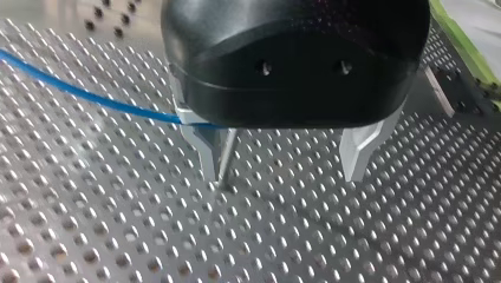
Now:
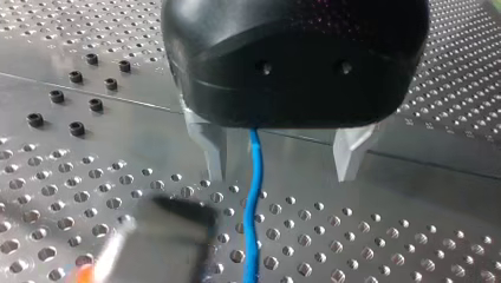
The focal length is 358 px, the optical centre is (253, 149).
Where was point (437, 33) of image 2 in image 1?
out of view
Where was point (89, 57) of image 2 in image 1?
out of view
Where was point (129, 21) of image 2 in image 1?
out of view
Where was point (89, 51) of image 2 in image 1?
out of view
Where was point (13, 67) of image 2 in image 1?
out of view
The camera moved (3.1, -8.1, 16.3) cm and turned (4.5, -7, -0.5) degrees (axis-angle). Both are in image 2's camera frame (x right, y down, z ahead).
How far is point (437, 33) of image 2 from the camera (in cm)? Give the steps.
In image 1: out of view, so can't triangulate
Depth ≈ 51.7 cm
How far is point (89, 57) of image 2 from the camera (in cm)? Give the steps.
In image 1: out of view, so can't triangulate
Depth ≈ 32.4 cm
